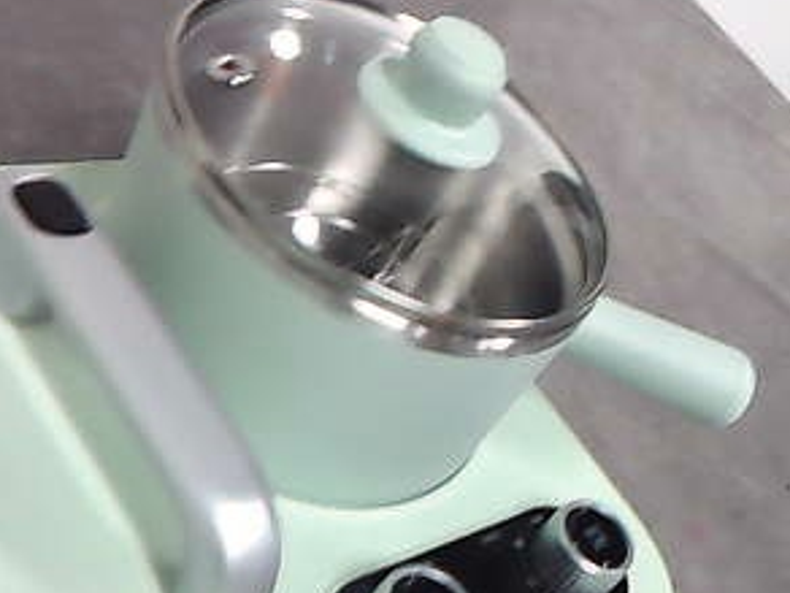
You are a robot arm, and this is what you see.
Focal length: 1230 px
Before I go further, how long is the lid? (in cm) 15.5 cm
